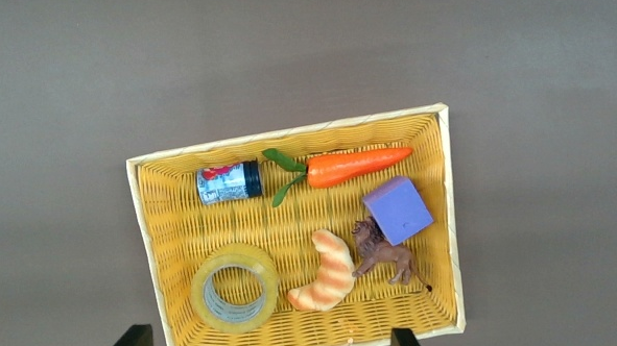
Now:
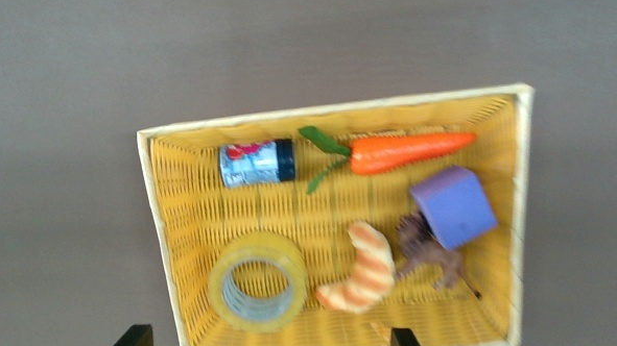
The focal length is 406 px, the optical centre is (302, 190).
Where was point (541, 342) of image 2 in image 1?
[492, 330]
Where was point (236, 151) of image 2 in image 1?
[210, 173]
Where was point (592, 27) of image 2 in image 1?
[497, 57]
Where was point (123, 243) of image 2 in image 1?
[116, 261]
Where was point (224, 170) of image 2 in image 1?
[201, 189]
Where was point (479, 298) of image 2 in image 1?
[430, 290]
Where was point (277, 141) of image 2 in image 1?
[244, 162]
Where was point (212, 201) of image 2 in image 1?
[193, 219]
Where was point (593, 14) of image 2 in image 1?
[496, 47]
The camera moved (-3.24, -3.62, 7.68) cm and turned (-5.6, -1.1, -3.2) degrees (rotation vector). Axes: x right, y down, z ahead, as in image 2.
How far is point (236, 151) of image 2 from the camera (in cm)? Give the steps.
Match in image 1: (210, 173)
Lens distortion: small
Without the rotation = (210, 173) rotated by (5.6, 1.1, 3.2) degrees = (220, 128)
Shift in y = 128 - 151 = -23 px
Pixels from centre = 128 - 190 = -62 px
Depth = (focal length · move down - pixels from centre · move ahead) / shift = (406 · (-3.62) - (-62) · 7.68) / (-23) = (-1469.72 - (-476.16)) / (-23) = -993.56 / (-23) = 43.2 cm
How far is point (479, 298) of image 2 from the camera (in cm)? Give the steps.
Match in image 1: (430, 290)
Lens distortion: small
Without the rotation = (430, 290) rotated by (5.6, 1.1, 3.2) degrees = (431, 256)
Shift in x = 431 - 479 = -48 px
Pixels from centre = 431 - 302 = 129 px
Depth = (focal length · move right - pixels from centre · move ahead) / shift = (406 · (-3.24) - 129 · 7.68) / (-48) = (-1315.44 - 990.72) / (-48) = -2306.16 / (-48) = 48.0 cm
